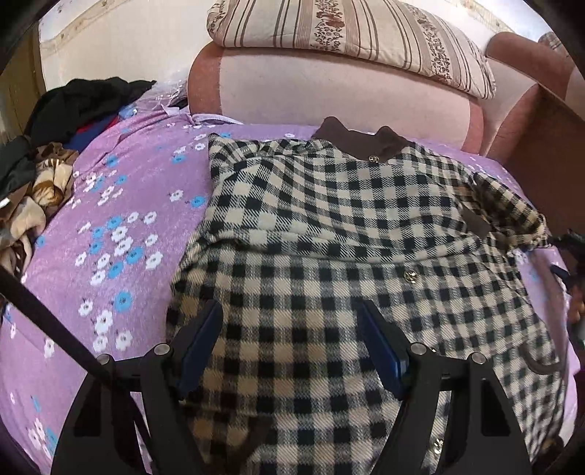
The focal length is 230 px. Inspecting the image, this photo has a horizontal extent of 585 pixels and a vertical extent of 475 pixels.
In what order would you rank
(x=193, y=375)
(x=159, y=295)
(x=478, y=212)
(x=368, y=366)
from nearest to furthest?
1. (x=193, y=375)
2. (x=368, y=366)
3. (x=159, y=295)
4. (x=478, y=212)

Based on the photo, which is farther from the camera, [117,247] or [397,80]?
[397,80]

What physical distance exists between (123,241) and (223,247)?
5.40 inches

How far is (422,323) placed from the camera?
0.563ft

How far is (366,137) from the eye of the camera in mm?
360

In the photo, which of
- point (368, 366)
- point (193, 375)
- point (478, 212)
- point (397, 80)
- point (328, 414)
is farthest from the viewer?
point (397, 80)

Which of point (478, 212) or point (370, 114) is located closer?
point (478, 212)

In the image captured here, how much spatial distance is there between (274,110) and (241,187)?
333 millimetres

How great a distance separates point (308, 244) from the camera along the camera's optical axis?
202mm

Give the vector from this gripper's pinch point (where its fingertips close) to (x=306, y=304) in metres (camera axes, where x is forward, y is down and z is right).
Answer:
(0.057, 0.016, 0.013)

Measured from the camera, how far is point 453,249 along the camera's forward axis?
213mm

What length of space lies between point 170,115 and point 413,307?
578mm

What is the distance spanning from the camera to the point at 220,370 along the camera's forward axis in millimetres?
145

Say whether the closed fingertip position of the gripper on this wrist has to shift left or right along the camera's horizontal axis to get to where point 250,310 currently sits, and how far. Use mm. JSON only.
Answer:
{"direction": "left", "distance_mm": 34}

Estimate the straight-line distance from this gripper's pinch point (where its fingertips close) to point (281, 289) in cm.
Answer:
6.3

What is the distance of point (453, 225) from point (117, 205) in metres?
0.45

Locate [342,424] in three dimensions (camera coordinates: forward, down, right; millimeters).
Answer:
(121, 130, 37)

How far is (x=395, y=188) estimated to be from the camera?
0.24 meters

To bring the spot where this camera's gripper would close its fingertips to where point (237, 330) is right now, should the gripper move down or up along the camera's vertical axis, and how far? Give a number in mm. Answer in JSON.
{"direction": "down", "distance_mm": 35}

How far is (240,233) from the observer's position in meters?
0.19

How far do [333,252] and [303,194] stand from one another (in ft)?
0.24

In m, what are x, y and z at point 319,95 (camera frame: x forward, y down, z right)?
(0.401, -0.319, 0.060)

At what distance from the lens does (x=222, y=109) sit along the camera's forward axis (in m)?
0.42

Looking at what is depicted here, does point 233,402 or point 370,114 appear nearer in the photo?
point 233,402

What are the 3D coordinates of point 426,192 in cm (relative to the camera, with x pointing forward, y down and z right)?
(22.6, -6.1, 16.0)

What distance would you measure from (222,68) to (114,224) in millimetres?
392

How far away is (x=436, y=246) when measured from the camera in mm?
214
